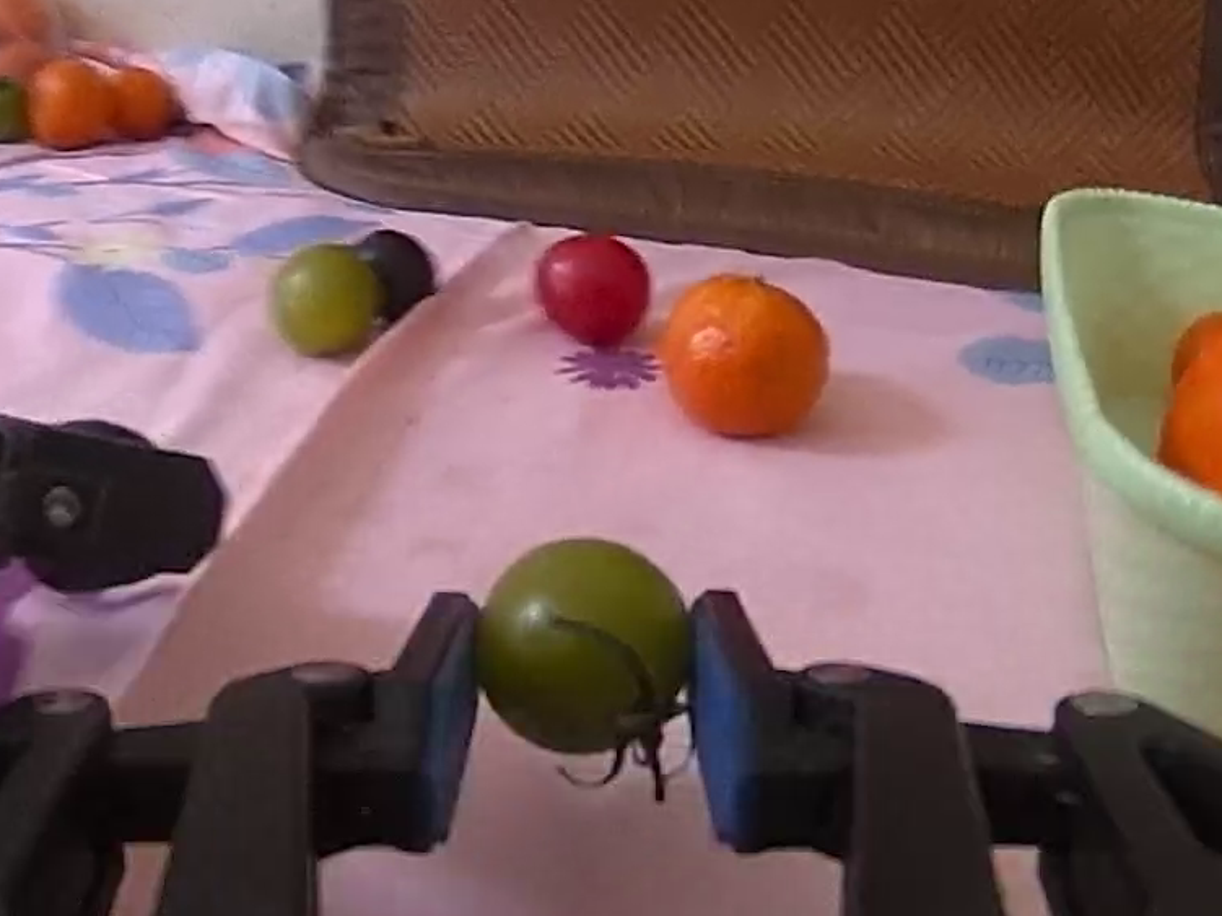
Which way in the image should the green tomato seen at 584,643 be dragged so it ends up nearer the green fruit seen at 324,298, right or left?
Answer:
Left
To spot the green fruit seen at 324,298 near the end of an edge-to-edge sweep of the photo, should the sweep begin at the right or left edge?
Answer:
Right
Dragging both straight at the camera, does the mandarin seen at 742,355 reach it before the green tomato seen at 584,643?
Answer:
No
